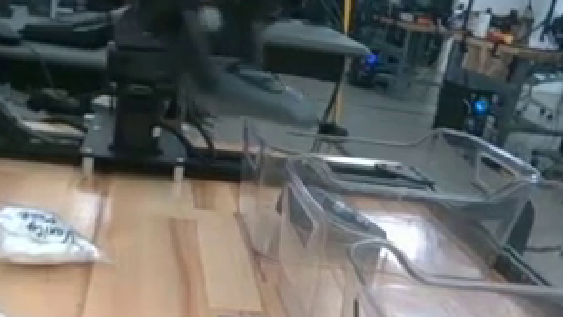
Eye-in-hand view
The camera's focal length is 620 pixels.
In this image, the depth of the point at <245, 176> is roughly 0.67 meters.
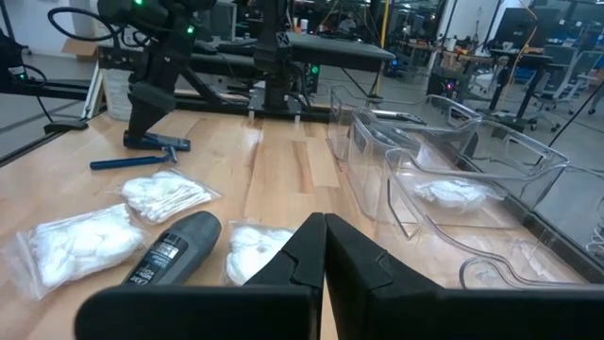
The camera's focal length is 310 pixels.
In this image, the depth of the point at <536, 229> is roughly 0.40 meters.
